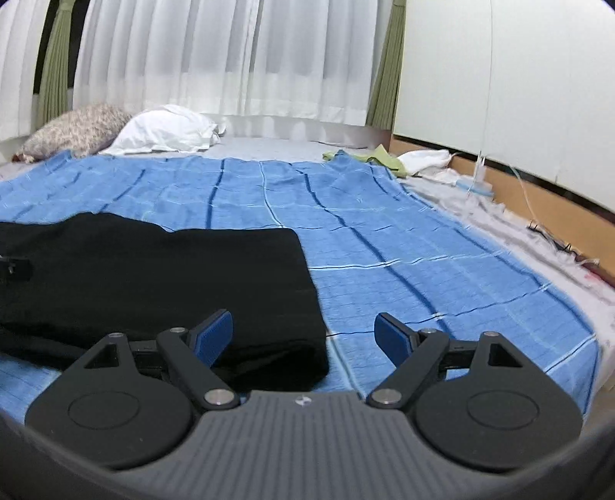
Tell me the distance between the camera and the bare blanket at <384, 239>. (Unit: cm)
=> 40.3 centimetres
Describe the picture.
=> An open gripper faces a bed with a blue checked cover and a black garment laid on it, with pillows and curtains behind.
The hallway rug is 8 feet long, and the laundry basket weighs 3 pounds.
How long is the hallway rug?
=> 8 feet
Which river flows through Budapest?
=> The Danube
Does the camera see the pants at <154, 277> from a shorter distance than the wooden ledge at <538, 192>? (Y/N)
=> Y
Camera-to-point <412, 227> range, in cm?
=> 45.9 centimetres
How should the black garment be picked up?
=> Pinch a folded edge and lift gently.
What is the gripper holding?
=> Its jaws are open and it isn't holding anything.
